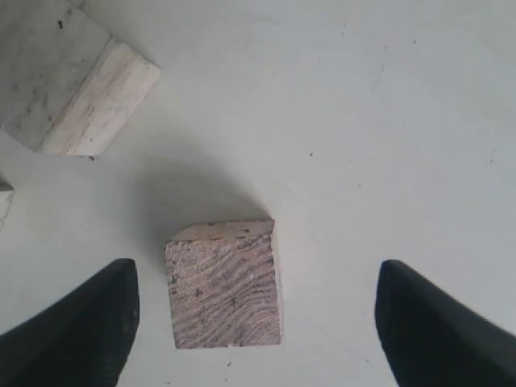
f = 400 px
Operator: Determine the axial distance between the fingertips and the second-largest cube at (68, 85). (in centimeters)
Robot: 7.1 cm.
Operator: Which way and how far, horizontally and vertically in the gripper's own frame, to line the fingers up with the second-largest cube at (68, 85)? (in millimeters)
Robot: Left 80 mm, up 51 mm.
